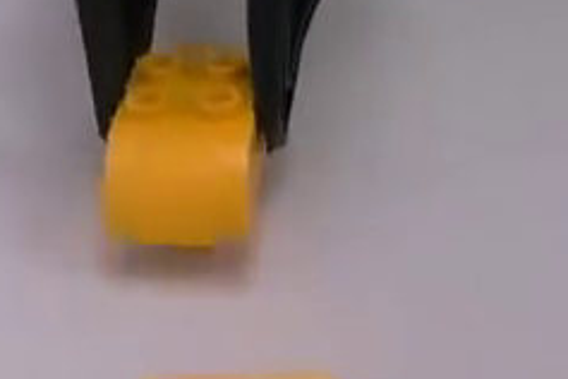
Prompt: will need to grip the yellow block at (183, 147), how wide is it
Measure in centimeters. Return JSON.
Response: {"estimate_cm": 3.3}

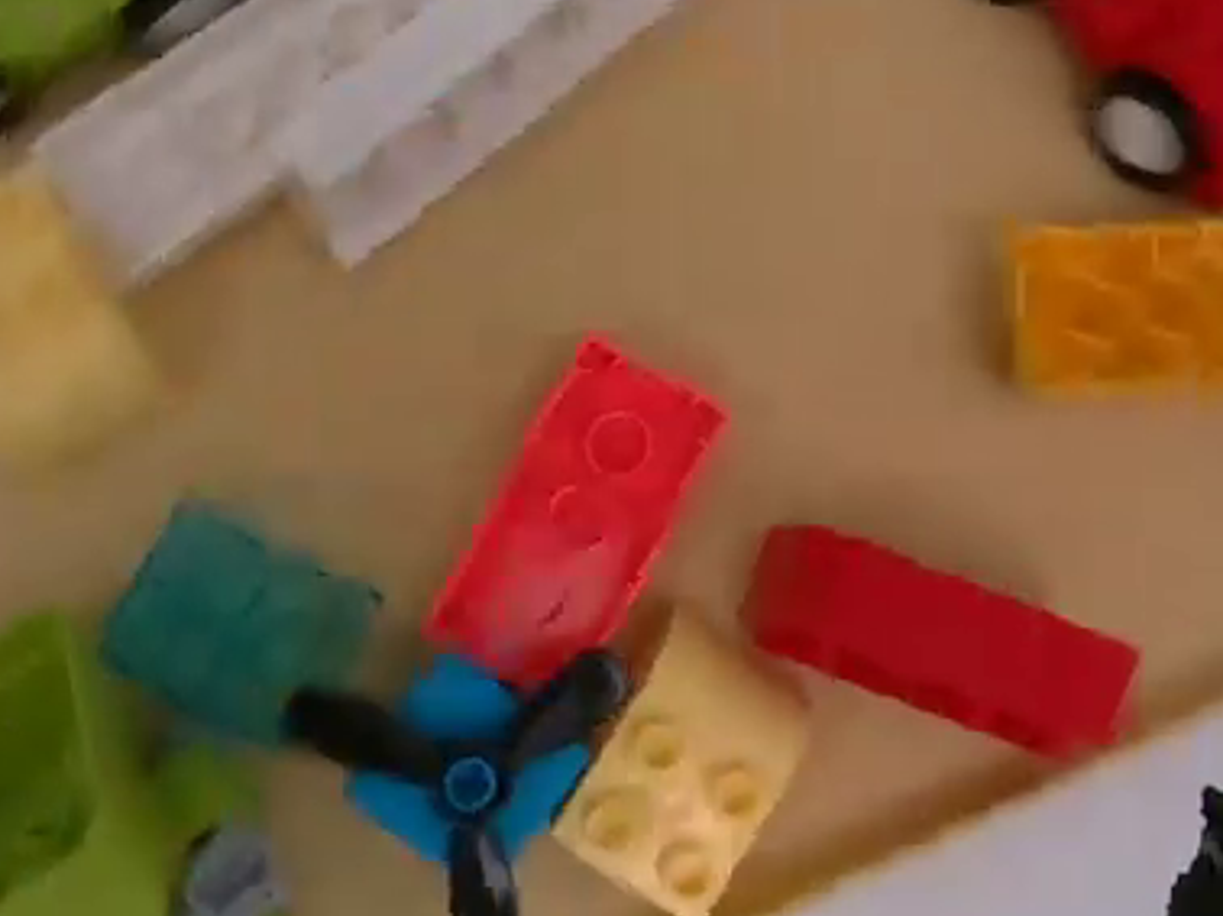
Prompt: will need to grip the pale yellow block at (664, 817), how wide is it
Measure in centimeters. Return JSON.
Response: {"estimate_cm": 3.2}

